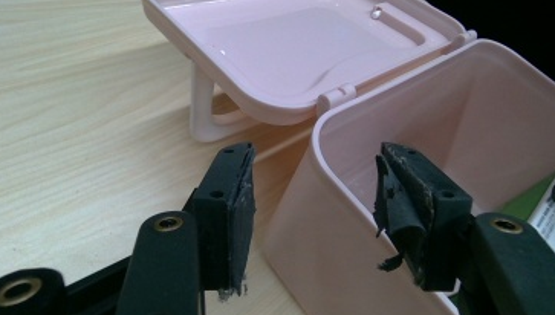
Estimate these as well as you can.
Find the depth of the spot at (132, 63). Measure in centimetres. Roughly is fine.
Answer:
31
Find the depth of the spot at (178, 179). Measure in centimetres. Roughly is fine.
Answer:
26
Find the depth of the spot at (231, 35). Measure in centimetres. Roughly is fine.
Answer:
23
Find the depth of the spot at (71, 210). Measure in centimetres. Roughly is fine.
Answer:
23
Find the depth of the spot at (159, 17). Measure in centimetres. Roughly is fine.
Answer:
21
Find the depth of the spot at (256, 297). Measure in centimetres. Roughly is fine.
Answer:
22
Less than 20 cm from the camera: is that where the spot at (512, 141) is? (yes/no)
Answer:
no
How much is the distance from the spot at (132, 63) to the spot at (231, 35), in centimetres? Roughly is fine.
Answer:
13
